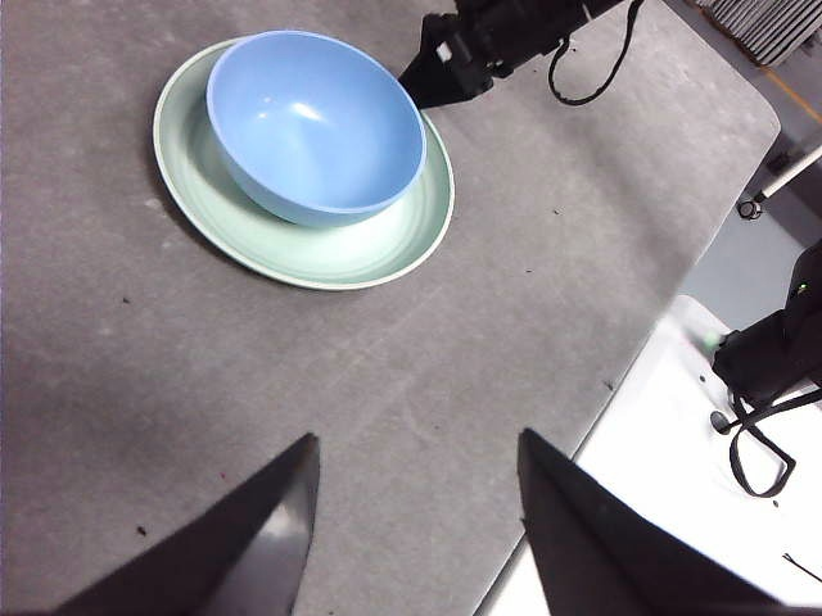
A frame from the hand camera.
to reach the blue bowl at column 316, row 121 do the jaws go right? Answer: No.
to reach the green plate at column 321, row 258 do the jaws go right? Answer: No.
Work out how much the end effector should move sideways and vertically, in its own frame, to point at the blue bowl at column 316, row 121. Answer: Left: 3.1 in, up: 1.9 in.
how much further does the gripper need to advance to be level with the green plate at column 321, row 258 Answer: 10.5 in.
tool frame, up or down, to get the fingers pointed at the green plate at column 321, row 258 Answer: Down.
